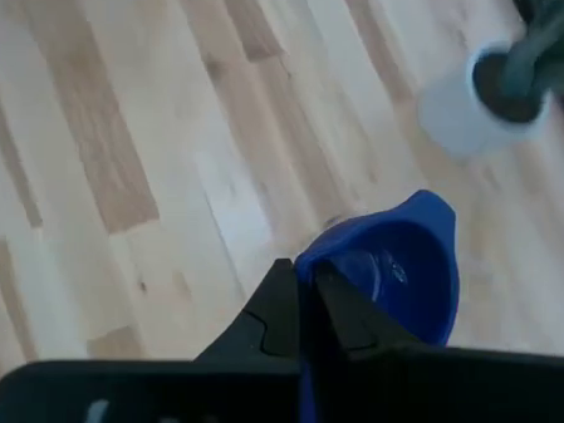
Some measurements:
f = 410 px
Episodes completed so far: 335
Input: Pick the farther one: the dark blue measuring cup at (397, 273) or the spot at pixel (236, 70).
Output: spot at pixel (236, 70)
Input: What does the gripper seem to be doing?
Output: Grasping or moving a blue cup
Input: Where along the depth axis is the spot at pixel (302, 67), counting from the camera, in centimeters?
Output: 42.1
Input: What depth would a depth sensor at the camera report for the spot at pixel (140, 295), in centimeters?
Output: 32.9
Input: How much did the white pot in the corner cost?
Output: I can't tell what the white pot cost from a photo.
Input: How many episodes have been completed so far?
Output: So far, 335 episodes have been completed.
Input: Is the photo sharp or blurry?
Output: Somewhat blurry
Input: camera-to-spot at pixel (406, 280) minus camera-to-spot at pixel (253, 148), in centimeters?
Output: -25.3
